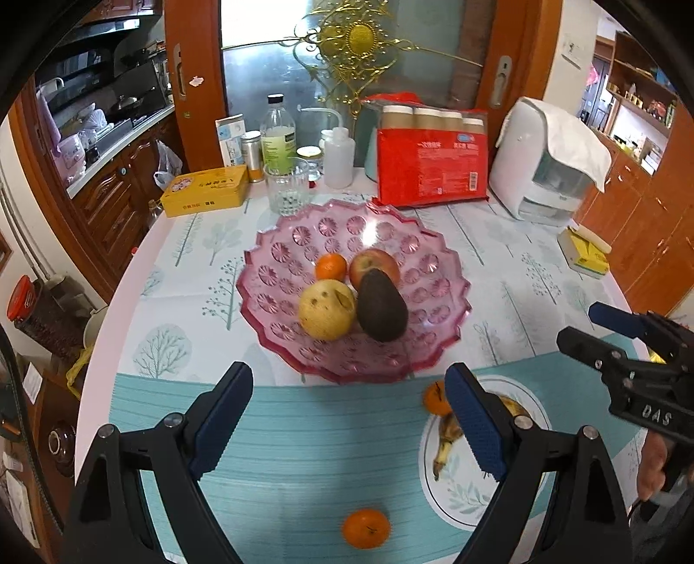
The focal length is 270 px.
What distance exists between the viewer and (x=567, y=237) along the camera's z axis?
1.504 feet

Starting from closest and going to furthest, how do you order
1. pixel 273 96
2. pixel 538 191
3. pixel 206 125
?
pixel 273 96
pixel 538 191
pixel 206 125

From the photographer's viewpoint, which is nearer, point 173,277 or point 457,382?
point 457,382

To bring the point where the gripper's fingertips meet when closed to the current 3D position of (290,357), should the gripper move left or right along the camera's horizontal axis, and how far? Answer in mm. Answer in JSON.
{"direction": "left", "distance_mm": 50}

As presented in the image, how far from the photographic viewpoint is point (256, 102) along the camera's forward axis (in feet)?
1.546

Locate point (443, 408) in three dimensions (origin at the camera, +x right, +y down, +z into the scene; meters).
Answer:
(0.104, 0.122, 0.253)

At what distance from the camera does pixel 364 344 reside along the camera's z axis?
0.305m

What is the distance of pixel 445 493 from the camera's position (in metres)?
0.216

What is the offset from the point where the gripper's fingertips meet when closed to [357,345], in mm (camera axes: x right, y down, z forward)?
(14, 24, 173)

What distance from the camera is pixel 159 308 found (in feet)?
1.096

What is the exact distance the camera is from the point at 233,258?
399 mm

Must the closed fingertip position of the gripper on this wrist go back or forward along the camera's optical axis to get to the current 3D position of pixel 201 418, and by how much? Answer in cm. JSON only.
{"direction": "back", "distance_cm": 6.0}

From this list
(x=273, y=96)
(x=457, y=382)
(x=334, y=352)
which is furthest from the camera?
(x=273, y=96)

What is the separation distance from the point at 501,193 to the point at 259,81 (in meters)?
0.633

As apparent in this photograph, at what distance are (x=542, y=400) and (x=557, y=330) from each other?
0.143m

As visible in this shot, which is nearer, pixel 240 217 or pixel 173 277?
pixel 173 277

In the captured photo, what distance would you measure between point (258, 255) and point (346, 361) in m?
0.172

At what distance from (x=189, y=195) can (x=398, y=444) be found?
54.8 cm

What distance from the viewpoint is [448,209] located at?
0.520 metres

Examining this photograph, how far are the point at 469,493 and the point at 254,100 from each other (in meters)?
0.795

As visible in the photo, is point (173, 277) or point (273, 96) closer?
point (173, 277)

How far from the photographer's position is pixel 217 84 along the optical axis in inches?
15.84

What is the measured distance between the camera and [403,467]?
238 millimetres

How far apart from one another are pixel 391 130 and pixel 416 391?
0.408m

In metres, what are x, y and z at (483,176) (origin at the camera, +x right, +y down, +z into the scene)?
(0.309, -0.263, 0.498)

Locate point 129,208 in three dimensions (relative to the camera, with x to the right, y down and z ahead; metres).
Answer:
(-1.195, -0.475, 1.061)

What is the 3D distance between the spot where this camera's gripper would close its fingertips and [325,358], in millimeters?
142
